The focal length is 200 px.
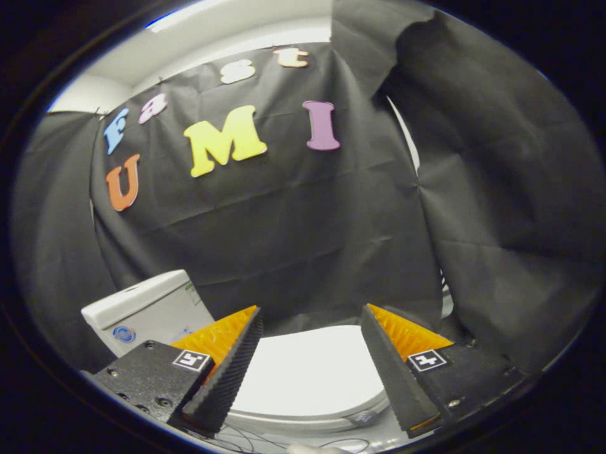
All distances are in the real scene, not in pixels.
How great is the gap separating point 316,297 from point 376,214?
592mm

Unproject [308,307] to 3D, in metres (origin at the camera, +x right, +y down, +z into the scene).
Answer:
(0.028, 0.511, 1.047)

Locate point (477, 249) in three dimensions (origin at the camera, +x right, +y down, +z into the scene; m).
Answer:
(0.633, 0.092, 0.530)

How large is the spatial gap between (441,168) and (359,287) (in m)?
0.792

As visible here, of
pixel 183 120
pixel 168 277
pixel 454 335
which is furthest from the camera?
pixel 183 120

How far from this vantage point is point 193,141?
85.3cm

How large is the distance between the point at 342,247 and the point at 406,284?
42.3cm

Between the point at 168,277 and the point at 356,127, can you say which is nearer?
the point at 168,277

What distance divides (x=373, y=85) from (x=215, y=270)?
1.376m

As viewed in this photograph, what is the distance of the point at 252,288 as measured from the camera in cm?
101.6

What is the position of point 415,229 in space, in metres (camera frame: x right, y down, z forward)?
(0.545, 0.011, 0.881)

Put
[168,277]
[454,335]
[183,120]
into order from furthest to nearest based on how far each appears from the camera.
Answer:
[183,120] → [454,335] → [168,277]

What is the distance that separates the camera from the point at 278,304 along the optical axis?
1.036 meters

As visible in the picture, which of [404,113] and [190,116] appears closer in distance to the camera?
[404,113]

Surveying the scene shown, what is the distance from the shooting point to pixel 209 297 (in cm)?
100.1

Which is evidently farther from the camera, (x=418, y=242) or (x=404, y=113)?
(x=418, y=242)

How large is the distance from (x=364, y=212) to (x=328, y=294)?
536mm

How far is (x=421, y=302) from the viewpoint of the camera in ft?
2.992

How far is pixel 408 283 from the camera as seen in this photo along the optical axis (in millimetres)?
939

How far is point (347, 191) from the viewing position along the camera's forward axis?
3.178ft

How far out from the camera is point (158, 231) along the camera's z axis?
0.908 m

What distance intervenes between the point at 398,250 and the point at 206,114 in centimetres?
130.8

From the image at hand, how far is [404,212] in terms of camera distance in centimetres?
88.8
